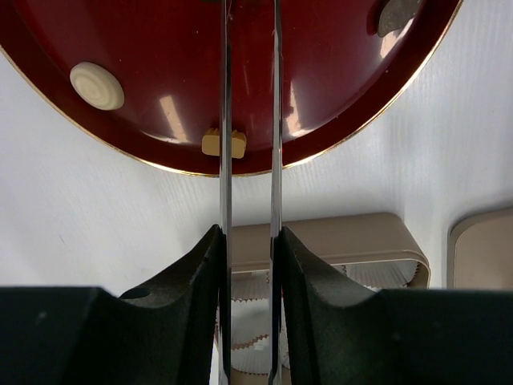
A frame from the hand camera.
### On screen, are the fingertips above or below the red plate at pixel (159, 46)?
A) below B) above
A

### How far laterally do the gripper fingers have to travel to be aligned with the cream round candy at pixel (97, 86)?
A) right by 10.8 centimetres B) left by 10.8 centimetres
B

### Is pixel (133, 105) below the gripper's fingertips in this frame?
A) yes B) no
B

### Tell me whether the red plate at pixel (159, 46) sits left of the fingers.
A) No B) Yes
B

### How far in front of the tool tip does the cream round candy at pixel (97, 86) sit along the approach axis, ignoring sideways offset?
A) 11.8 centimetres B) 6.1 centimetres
A

